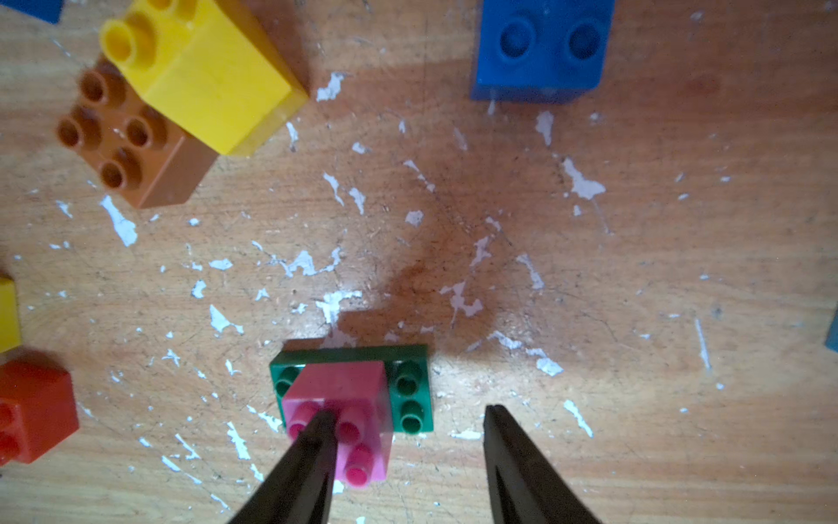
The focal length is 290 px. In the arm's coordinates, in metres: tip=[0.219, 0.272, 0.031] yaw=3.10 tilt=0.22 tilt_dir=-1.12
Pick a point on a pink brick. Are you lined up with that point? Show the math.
Pink brick: pixel (338, 386)
Where the gripper would land: (415, 396)
Gap right in the picture ~ -0.024 m
Gap up in the picture ~ 0.009 m
Picture right, in the arm's axes = (cos(yaw), sin(yaw)) = (cos(3.10), sin(3.10)) = (-0.999, 0.042)
Picture up, in the arm's axes = (-sin(yaw), cos(yaw)) = (-0.042, -0.999)
Move = gap right * picture right + gap up * picture up = -0.024 * (-0.999, 0.042) + 0.009 * (-0.042, -0.999) = (0.024, -0.010) m
New position = tip + move = (0.219, 0.272) + (0.024, -0.010) = (0.243, 0.262) m
Distance to move = sqrt(0.024**2 + (-0.010)**2) = 0.026 m
Lined up (within 0.02 m)? 0.026 >= 0.02, so no
